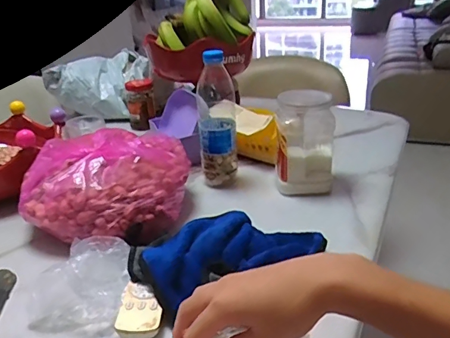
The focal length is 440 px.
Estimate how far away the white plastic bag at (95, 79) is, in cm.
111.6
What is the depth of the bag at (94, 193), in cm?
65.9
